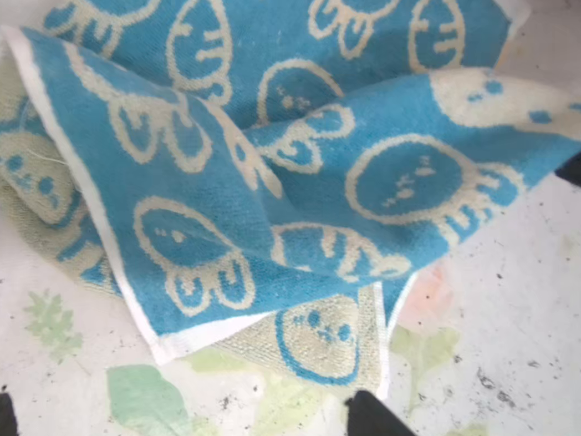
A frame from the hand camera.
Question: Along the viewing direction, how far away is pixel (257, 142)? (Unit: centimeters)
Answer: That's 18.3 cm.

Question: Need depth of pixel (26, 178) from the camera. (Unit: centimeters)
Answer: About 15.1 cm from the camera.

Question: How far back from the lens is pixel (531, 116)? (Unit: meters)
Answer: Its depth is about 0.198 m.

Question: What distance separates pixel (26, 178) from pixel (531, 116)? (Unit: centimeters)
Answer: 23.0 cm or so.

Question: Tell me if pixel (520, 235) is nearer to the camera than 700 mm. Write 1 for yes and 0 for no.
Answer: 1

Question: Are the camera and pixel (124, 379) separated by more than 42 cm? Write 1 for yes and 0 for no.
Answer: 0

